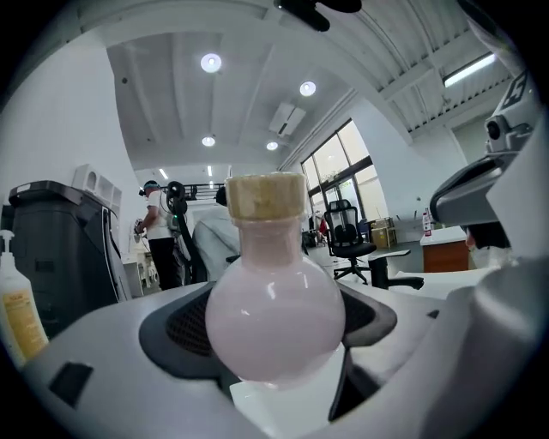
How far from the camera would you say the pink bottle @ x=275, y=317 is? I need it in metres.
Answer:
Close to 0.06 m.
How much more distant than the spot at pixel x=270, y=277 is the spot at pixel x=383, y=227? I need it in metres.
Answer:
Close to 2.60 m.
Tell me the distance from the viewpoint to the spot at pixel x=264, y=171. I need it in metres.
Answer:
6.82 m.
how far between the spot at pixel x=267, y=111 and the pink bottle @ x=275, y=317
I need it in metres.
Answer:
~6.16 m
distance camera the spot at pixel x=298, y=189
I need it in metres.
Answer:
The spot at pixel x=298, y=189 sits about 0.07 m away.
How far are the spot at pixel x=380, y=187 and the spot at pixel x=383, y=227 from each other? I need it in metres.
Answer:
Roughly 1.44 m.
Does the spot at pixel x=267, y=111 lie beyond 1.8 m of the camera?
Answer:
yep
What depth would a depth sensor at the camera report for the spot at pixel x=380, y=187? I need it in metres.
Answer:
Depth: 3.26 m.
